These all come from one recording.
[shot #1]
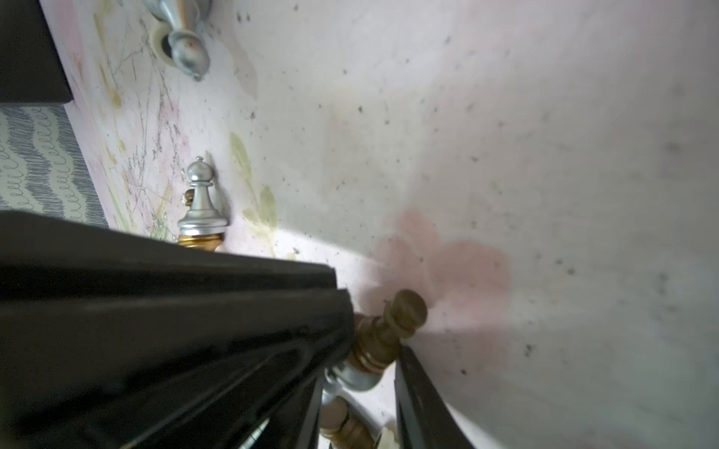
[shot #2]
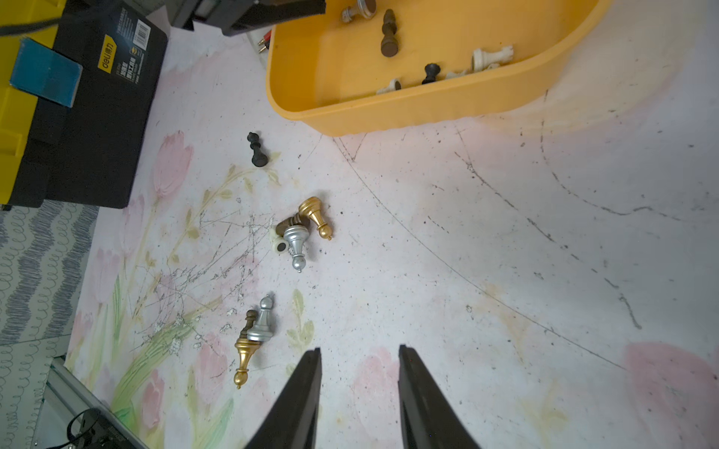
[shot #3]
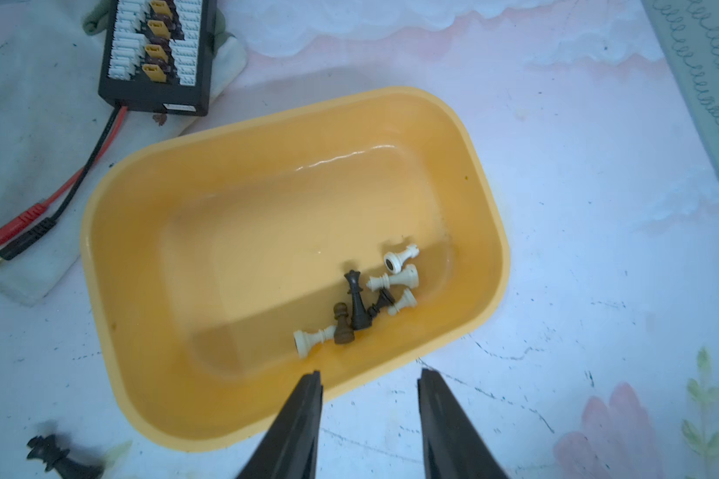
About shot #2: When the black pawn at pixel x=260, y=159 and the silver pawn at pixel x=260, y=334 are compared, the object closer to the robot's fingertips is the silver pawn.
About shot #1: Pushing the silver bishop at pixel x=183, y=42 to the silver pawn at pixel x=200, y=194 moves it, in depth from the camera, farther
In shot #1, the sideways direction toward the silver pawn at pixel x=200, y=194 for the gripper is left.
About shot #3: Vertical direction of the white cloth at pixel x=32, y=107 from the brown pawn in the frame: up
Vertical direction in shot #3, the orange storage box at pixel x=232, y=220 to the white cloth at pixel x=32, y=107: up.
